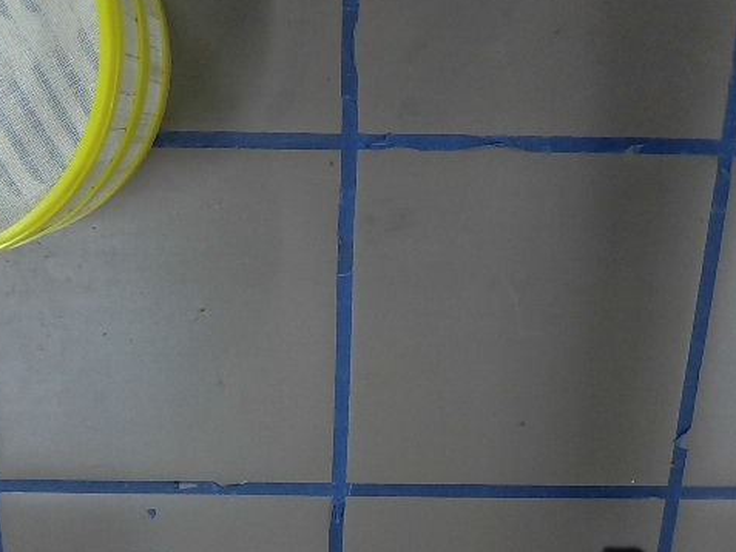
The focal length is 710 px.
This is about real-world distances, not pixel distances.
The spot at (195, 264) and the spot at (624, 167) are 11.0 inches apart.
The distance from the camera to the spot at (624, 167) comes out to 18.2 inches.
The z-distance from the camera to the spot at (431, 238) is 18.3 inches.
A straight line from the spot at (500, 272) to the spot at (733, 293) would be 6.2 inches long.
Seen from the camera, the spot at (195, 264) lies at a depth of 18.1 inches.
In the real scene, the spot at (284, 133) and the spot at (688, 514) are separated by 15.4 inches, point to point.
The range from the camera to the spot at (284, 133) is 17.5 inches.
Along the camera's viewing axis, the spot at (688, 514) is 20.4 inches out.
